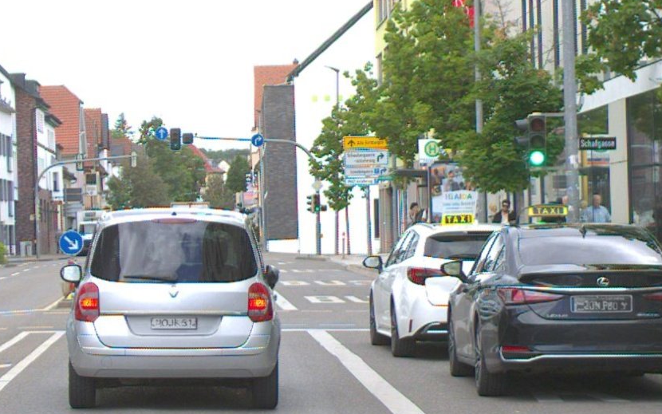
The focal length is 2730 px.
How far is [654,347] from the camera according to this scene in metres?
21.9

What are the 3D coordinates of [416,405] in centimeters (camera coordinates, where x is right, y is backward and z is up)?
(68, -2172, -157)

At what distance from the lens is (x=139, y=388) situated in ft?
68.9

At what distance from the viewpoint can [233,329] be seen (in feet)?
67.0

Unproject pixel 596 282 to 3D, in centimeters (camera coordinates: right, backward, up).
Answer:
(212, -2192, -60)

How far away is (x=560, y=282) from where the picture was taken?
2225 centimetres

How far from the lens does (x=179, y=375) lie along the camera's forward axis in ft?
67.2

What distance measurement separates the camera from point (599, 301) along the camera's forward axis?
71.8 ft

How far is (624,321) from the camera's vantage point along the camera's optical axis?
22.0 metres

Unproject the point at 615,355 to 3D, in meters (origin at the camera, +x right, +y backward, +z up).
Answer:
(2.28, -22.04, -1.18)

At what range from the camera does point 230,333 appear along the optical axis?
20.3 m

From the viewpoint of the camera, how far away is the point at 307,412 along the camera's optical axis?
20.9 m
